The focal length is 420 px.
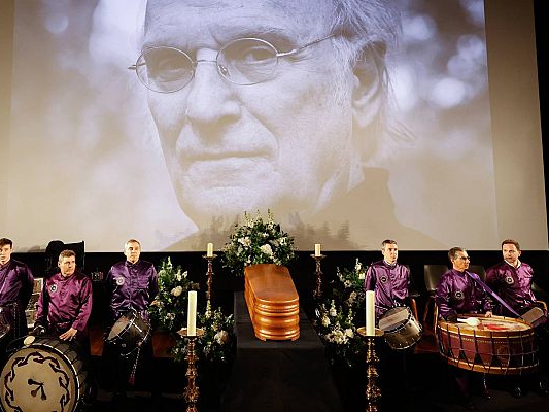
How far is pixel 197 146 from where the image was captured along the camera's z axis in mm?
6790

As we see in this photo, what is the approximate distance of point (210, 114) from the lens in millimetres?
6808

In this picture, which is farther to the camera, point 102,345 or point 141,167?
point 141,167

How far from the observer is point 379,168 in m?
6.90

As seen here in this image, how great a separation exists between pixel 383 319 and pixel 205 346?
6.44ft

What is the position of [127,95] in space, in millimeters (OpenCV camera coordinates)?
(-2448, -1839, 6826)

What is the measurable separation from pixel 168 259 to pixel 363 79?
425 cm

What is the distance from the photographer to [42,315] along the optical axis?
447cm

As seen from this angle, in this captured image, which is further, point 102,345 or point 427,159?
point 427,159

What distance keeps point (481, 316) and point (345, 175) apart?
3.00 meters

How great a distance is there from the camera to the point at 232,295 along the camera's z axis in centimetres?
678

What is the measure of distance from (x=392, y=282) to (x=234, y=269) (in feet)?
6.54

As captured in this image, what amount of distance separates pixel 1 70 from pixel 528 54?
8761 mm

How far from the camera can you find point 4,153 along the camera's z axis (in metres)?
6.64

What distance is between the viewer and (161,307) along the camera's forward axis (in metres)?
5.42

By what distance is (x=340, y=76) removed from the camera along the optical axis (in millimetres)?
6944

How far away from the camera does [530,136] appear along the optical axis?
6996 mm

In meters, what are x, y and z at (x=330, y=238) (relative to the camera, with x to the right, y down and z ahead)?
(0.89, 0.52, 6.78)

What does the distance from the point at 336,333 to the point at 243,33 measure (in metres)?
4.95

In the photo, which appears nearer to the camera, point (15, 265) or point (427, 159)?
point (15, 265)

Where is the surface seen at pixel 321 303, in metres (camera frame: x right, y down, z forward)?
(0.64, 1.33, 5.74)
